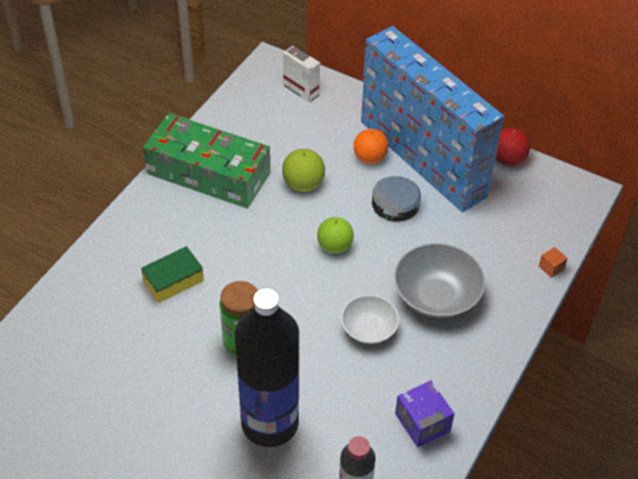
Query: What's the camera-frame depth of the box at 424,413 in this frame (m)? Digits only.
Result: 1.62
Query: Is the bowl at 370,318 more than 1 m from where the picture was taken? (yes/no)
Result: yes
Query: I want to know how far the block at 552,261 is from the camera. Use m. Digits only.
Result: 1.83
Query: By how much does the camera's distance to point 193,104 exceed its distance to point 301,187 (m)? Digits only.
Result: 1.26
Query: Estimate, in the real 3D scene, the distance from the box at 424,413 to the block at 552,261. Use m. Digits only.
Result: 0.39
